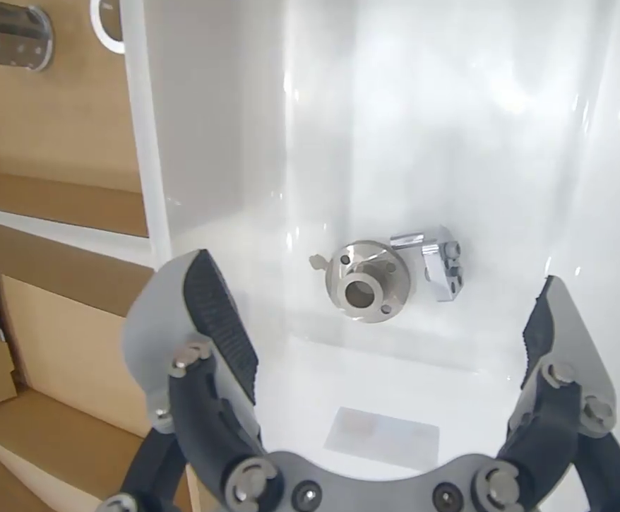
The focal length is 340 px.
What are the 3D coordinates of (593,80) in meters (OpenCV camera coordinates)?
(0.135, -0.086, 0.141)

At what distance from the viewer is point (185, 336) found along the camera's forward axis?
9.4 centimetres

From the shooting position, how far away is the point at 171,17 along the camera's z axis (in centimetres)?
14.0

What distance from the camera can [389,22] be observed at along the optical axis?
0.168 metres

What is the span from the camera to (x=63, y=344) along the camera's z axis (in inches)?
14.08

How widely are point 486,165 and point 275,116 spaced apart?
0.126 meters

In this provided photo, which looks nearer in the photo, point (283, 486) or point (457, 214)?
point (283, 486)

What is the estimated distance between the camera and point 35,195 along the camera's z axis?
257mm

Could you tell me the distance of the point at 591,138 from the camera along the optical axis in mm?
148

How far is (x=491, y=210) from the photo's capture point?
17.9cm

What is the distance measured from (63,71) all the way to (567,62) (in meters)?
0.318

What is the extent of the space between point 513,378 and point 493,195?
0.403 feet

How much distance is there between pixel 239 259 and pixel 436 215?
0.397ft

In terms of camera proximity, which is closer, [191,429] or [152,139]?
[191,429]

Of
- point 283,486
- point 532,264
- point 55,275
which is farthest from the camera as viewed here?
point 55,275

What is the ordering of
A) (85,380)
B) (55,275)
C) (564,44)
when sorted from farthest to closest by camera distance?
(85,380) > (55,275) > (564,44)

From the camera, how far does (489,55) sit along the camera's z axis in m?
0.156

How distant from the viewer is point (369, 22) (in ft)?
0.563

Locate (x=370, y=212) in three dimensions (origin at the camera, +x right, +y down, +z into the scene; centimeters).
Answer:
(3.7, -2.7, 20.6)

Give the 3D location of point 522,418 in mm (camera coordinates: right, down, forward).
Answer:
(51, 40, 74)

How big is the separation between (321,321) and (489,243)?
125 millimetres

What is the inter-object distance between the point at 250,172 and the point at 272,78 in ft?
0.181

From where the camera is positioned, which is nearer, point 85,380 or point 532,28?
point 532,28
